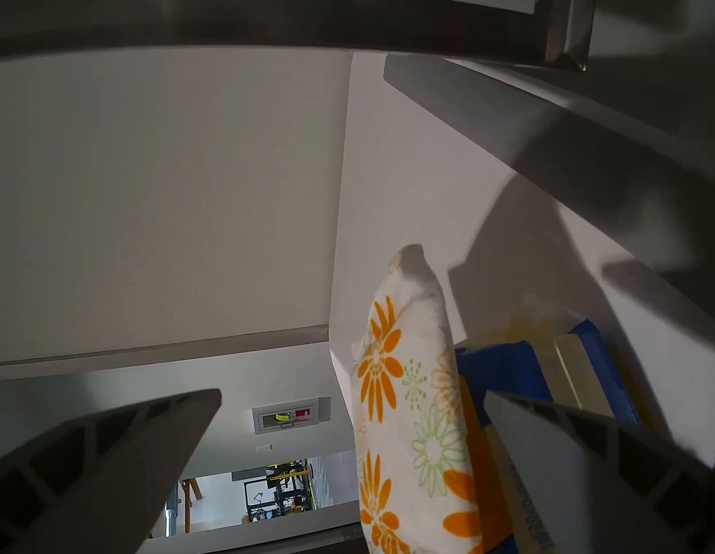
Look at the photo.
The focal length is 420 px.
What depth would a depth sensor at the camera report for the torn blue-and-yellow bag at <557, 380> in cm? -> Its depth is about 13.4 cm.
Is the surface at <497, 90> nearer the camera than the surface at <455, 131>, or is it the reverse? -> Closer: the surface at <497, 90>
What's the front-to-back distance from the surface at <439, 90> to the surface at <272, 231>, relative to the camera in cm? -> My estimate is 29.9 cm.
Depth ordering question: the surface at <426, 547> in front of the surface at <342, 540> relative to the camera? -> yes
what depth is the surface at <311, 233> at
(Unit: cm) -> The surface at <311, 233> sits about 57.5 cm away.
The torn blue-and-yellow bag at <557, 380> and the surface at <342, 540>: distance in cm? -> Estimated: 138.0 cm.
